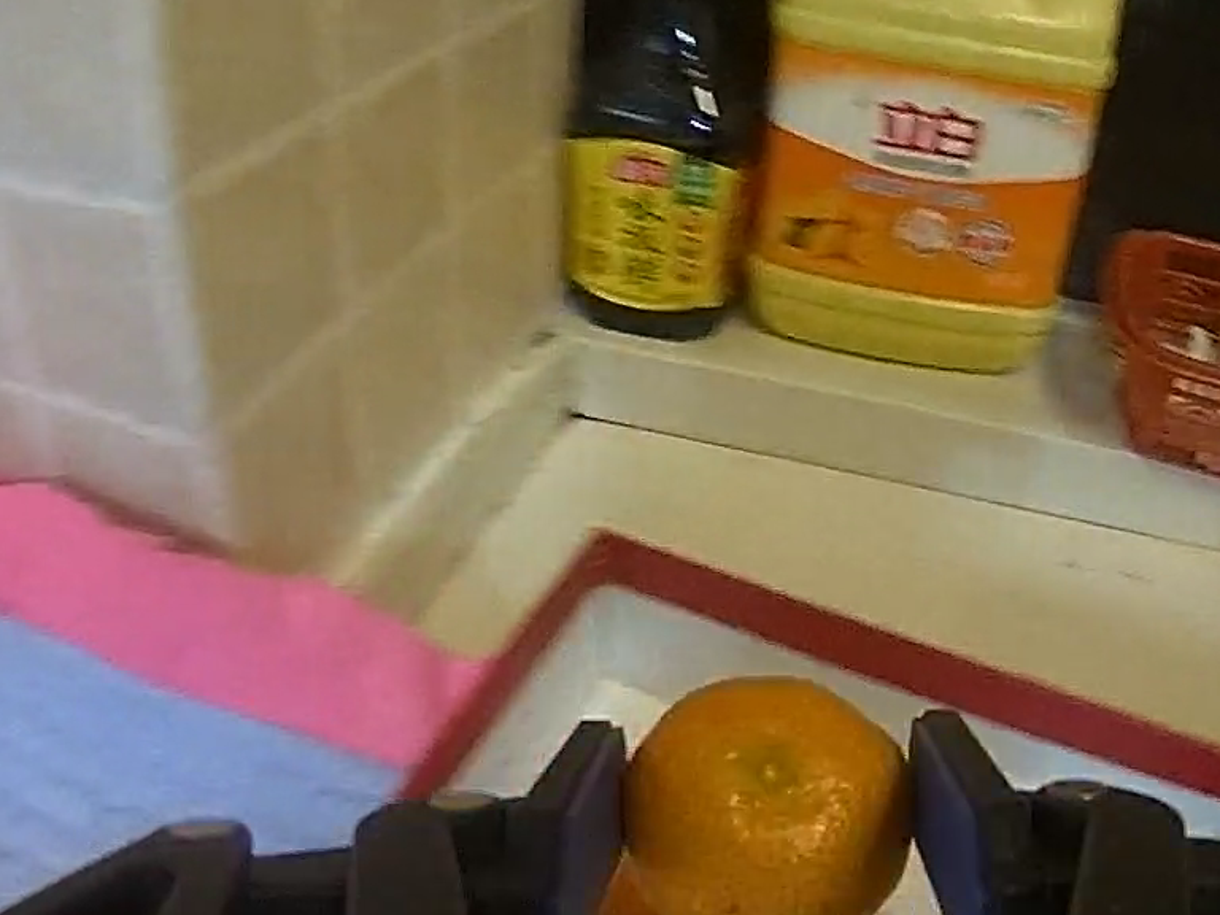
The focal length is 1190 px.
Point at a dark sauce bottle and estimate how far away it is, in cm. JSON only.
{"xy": [661, 113], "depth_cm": 49.0}
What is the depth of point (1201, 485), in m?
0.52
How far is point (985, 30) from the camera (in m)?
0.45
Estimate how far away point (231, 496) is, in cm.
33.1
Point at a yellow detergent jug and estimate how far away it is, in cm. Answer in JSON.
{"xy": [931, 129], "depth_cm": 47.9}
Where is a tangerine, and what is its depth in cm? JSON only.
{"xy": [768, 812], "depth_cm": 13.1}
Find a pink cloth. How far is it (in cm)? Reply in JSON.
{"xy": [18, 574], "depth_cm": 31.4}
